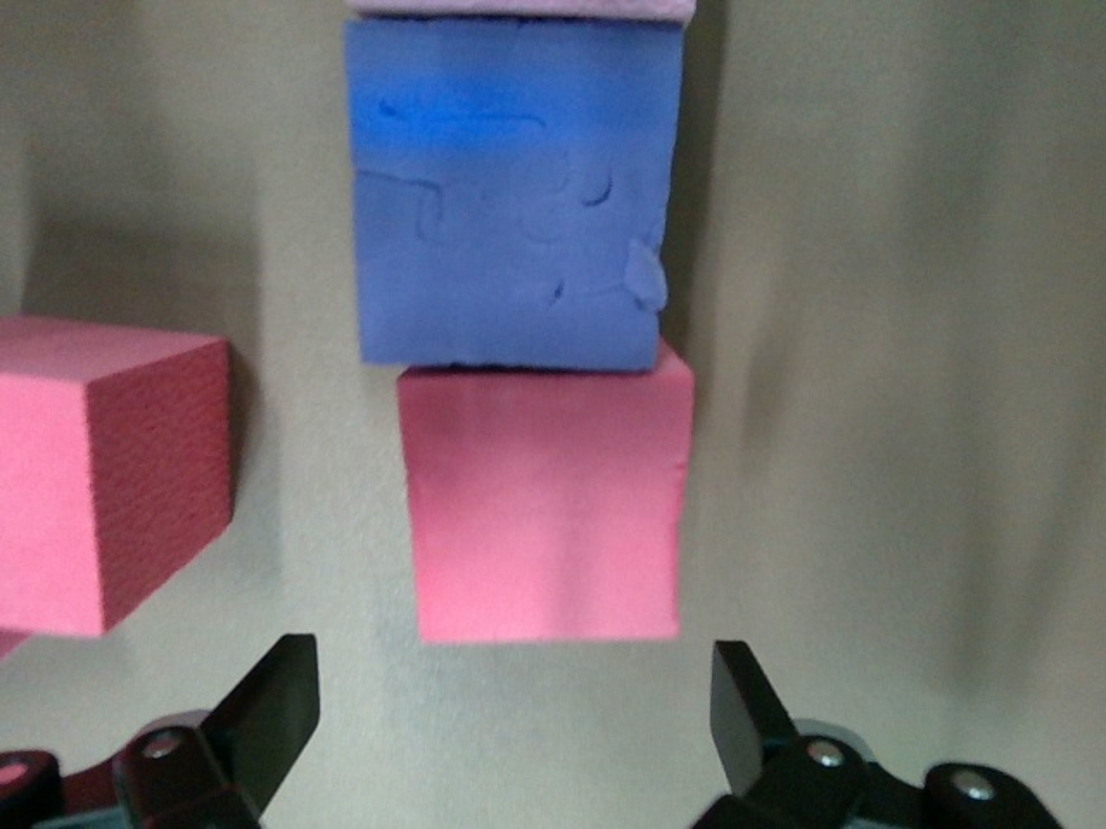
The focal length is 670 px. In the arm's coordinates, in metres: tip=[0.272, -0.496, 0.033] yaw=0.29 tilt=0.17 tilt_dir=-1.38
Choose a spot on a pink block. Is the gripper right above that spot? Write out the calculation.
Pink block: at (546, 475)
Spot straight below the gripper: (527, 584)
Error right in the image ≈ 0.010 m
Error up in the image ≈ 0.057 m
Image right, in the arm's axes = (cos(yaw), sin(yaw)) = (cos(0.29), sin(0.29)) = (0.958, 0.286)
Image up, in the arm's axes = (-sin(yaw), cos(yaw)) = (-0.286, 0.958)
Move = error right × image right + error up × image up = 0.010 × (0.958, 0.286) + 0.057 × (-0.286, 0.958) = (-0.007, 0.057) m
Goal = tip + move = (0.272, -0.496) + (-0.007, 0.057) = (0.265, -0.439) m
Distance to move = √((-0.007)² + 0.057²) = 0.057 m
Lined up (within 0.02 m)? 0.057 ≥ 0.02, so no
